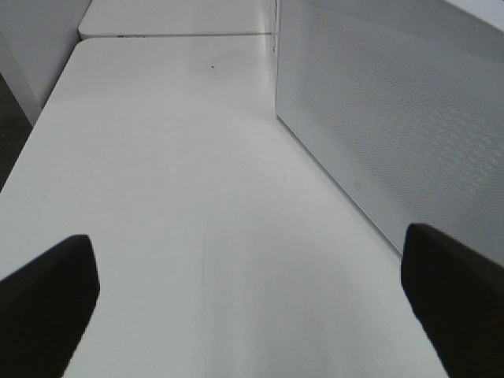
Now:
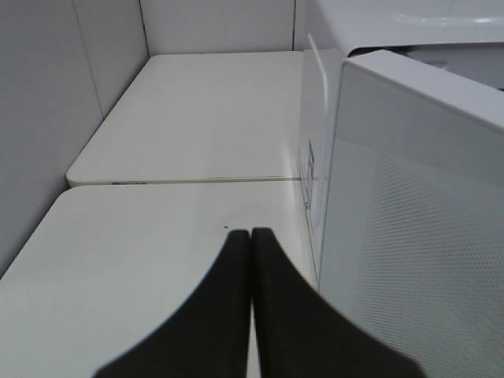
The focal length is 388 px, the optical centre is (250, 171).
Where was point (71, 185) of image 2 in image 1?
[83, 37]
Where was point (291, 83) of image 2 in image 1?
out of view
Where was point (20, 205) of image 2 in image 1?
[50, 48]
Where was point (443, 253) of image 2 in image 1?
[337, 42]
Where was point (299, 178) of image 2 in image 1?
[270, 33]
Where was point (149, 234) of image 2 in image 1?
[153, 73]
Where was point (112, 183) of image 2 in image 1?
[117, 36]
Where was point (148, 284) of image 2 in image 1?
[158, 104]
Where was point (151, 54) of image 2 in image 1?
out of view
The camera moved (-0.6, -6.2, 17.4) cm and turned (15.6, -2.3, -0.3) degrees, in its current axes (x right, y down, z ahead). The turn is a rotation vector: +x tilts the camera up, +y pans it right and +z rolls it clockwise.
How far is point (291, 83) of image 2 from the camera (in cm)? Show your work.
Match in image 1: out of view, so can't triangulate
Depth by eye ≈ 87.9 cm
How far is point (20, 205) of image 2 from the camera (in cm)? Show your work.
Match in image 1: (50, 48)
Lens distortion: small
Corrected for the turn = (50, 48) rotated by (-15.6, 2.3, 0.3) degrees = (78, 158)
Parallax in x = 78 − 20 = 58 px
Pixels from centre = 78 − 250 = -172 px
Depth = (focal length × move right − pixels from centre × move ahead) ÷ parallax = (388 × (-0.6) − (-172) × 17.4) ÷ 58 = (-232.8 − (-2992.8)) ÷ 58 = 2760 ÷ 58 = 47.6 cm
